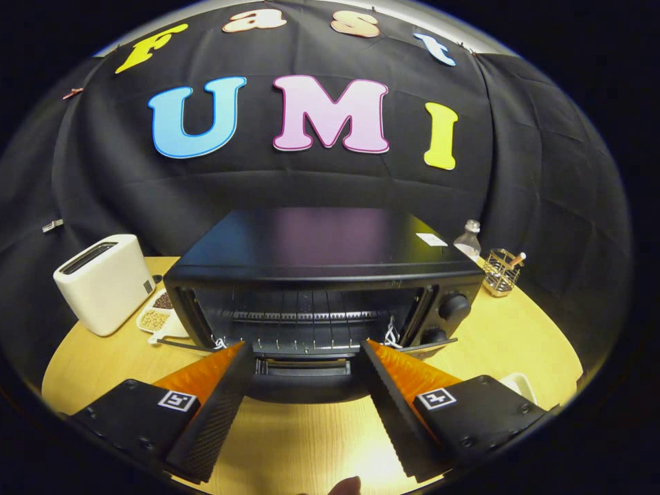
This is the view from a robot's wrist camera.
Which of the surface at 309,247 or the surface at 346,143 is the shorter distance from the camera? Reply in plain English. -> Going with the surface at 309,247.
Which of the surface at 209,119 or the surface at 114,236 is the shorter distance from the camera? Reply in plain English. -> Going with the surface at 114,236.
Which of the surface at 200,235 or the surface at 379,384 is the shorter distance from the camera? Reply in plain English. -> Going with the surface at 379,384.
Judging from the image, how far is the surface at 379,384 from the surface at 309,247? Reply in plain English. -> Around 169 millimetres.
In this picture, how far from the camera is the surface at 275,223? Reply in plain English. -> Roughly 302 millimetres from the viewpoint.
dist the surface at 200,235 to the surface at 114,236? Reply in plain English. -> They're about 304 millimetres apart.
